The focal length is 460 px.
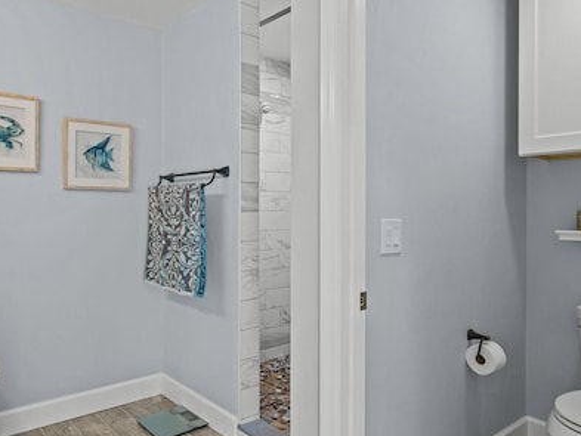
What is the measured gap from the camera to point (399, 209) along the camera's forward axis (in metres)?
1.78

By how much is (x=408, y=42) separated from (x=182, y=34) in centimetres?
155

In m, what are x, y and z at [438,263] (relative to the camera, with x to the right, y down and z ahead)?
(0.59, 0.19, 1.97)

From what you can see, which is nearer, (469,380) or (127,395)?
(469,380)

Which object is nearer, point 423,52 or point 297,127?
point 297,127

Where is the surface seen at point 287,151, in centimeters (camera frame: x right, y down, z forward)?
(-4, -54, 377)

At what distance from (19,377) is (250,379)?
127cm

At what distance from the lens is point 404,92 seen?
1.79 metres

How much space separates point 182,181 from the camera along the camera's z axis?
2789mm

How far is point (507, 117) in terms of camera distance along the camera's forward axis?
2.43 m

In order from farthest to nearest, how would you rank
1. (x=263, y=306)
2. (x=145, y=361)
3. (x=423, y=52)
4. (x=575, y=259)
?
(x=263, y=306) → (x=145, y=361) → (x=575, y=259) → (x=423, y=52)

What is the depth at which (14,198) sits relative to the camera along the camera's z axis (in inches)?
91.7

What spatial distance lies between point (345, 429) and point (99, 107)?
2236mm

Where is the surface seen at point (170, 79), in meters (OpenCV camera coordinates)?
(-0.78, -0.90, 2.89)

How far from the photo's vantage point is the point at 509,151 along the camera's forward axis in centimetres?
244

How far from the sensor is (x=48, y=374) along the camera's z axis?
2.44 meters

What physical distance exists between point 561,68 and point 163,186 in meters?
2.04

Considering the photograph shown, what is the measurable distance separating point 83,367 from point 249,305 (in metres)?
1.10

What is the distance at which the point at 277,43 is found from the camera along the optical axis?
3403mm

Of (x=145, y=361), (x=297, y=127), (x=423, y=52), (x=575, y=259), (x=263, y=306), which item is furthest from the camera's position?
(x=263, y=306)

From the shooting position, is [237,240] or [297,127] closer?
[297,127]

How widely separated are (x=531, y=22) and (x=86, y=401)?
3.06 meters

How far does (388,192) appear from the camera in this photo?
1.72 metres
